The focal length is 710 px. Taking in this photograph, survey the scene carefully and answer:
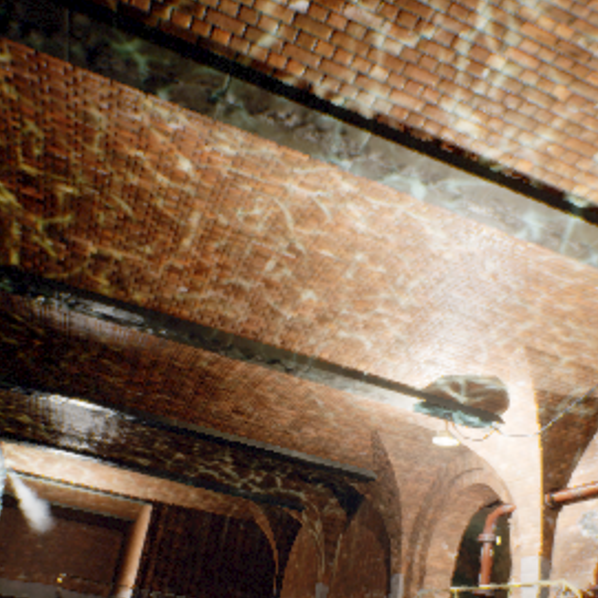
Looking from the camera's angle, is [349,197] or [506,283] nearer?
[349,197]

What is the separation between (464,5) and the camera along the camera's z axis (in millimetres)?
5612

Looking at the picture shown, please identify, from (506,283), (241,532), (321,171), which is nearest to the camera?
(321,171)

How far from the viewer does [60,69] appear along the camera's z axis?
6.71 m

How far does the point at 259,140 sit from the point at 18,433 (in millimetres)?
14317

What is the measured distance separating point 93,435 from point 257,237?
443 inches

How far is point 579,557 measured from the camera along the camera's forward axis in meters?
10.3

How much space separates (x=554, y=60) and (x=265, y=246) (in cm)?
417

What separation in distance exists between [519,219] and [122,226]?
191 inches

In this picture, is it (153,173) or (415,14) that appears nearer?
(415,14)

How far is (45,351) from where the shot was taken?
44.0 feet

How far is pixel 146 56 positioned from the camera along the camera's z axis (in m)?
6.06

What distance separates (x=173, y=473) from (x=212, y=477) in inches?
43.8

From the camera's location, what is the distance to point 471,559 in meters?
21.0

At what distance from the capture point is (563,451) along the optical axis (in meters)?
11.2

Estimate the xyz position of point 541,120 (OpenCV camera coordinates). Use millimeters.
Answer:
(2037, -1426, 6242)

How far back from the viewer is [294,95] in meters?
6.22

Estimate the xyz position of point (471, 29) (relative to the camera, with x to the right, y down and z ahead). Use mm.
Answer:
(1300, -1946, 5743)

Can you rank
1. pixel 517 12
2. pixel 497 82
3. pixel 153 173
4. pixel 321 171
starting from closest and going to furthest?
1. pixel 517 12
2. pixel 497 82
3. pixel 321 171
4. pixel 153 173

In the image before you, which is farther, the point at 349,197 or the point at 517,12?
the point at 349,197

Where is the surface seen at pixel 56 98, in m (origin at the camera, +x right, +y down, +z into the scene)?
(-2.30, -1.81, 7.23)

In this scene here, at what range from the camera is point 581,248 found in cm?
715

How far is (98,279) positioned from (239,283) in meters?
1.97
